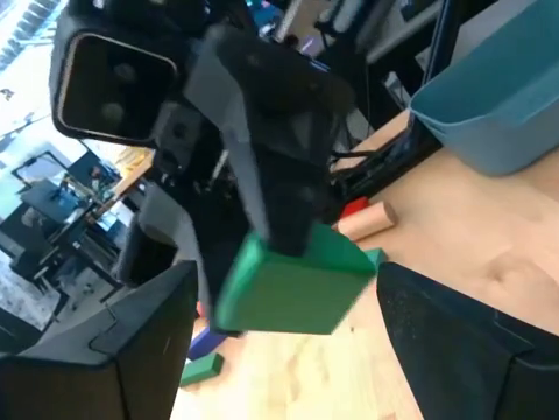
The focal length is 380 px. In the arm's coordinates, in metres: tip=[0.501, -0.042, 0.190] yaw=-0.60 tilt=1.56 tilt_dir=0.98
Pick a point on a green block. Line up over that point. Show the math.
Green block: at (291, 284)
Spot straight below the gripper: (312, 298)
Offset right in the picture: about 0.001 m
Offset up in the picture: about -0.007 m (measured in the arm's xy plane; from this camera angle, the point appears above the landing spot)
Picture right, in the arm's axes = (cos(yaw), sin(yaw)) = (cos(-0.60), sin(-0.60)) = (0.825, -0.565)
Picture up, in the arm's axes = (-sin(yaw), cos(yaw)) = (0.565, 0.825)
Move = offset right * picture right + offset up * picture up = 0.001 * (0.825, -0.565) + (-0.007) * (0.565, 0.825) = (-0.003, -0.006) m
New position = tip + move = (0.501, -0.042) + (-0.003, -0.006) = (0.498, -0.048) m
Length of the move = sqrt((-0.003)^2 + (-0.006)^2) = 0.007 m
Lined up already (within 0.02 m)? 0.007 < 0.02, so yes
